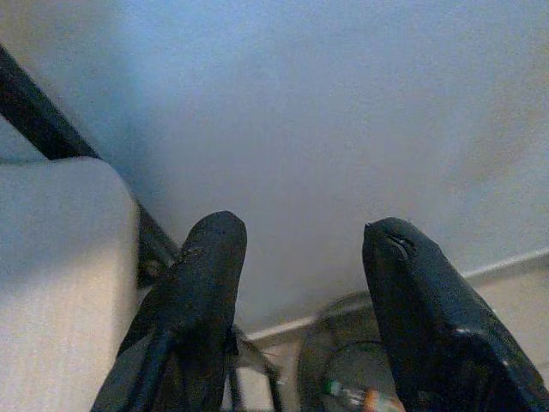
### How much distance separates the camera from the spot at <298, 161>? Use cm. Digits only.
36.0

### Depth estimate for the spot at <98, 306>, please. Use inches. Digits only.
6.2

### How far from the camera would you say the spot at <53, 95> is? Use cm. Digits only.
23.6

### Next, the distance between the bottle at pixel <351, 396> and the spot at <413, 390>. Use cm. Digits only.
77.8

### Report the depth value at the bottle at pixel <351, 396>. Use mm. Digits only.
742

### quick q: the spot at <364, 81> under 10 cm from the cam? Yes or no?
no

